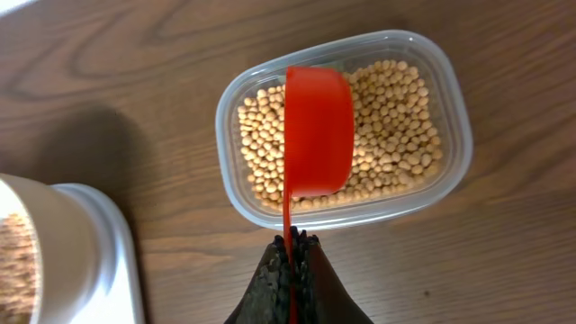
The 3D distance between the spot at pixel 279,106 and the spot at pixel 190,112 comes to 120 mm.
The distance from the camera to the spot at pixel 255,130 is 220 mm.
The direct distance between the spot at pixel 389,259 and the spot at pixel 114,39 works out to 363 mm.
The front-to-back separation from the spot at pixel 454,301 back to the spot at pixel 114,39 is 97 mm.
The spot at pixel 389,259 is at a depth of 242 mm.
Between the spot at pixel 255,130 and the spot at pixel 105,271, the distance is 188 mm.
Between the spot at pixel 105,271 and the spot at pixel 279,106, the lens is nearest to the spot at pixel 279,106.
The camera sees the spot at pixel 190,112 at a depth of 295 mm.
